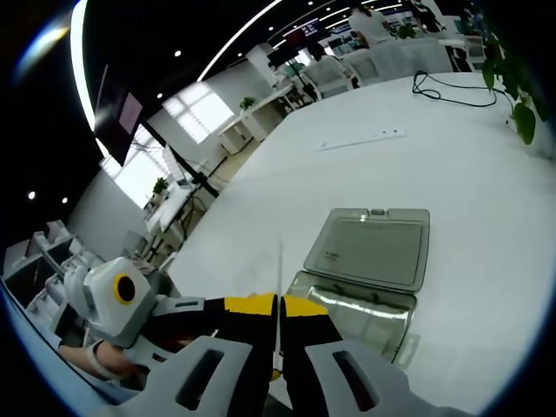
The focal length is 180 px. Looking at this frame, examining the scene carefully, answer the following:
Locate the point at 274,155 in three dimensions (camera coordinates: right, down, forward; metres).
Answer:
(-0.016, -0.234, 0.726)

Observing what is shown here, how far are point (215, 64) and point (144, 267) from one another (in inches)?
219.90

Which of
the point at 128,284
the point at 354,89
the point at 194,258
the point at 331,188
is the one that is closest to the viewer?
the point at 128,284

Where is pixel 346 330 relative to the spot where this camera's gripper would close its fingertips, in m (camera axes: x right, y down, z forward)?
(0.081, 0.088, 0.061)

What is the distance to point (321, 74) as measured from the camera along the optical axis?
152.9cm

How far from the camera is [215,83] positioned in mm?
4326

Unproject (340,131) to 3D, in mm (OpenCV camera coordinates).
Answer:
(202, -262, 533)

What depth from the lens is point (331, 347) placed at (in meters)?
0.06

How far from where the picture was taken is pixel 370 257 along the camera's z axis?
212 mm

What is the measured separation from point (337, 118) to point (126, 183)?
4781mm

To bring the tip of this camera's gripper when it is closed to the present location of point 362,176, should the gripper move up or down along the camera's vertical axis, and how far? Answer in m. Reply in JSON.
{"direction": "up", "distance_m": 0.136}

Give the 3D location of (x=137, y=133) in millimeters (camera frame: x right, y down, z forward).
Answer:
(-3513, -1967, 3261)

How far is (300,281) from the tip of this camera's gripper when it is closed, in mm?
122

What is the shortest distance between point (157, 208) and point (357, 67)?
3.37 m

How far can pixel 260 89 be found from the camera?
201.09 inches

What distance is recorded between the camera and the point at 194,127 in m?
4.24

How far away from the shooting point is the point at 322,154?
50.5 centimetres

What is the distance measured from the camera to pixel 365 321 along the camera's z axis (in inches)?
7.09

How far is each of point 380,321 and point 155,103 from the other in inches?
220.08

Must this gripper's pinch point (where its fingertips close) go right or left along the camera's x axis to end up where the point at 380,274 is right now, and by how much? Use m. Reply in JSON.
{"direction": "right", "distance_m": 0.118}

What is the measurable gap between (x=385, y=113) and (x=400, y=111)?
0.05 metres

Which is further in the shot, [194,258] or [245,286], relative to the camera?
[194,258]

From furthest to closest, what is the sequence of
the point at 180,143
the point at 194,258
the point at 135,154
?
the point at 180,143 > the point at 135,154 > the point at 194,258

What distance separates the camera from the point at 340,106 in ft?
2.29

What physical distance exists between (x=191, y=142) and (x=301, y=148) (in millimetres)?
4673

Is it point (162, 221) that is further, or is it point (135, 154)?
point (135, 154)

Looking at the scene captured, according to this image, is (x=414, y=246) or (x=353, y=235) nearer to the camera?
(x=414, y=246)
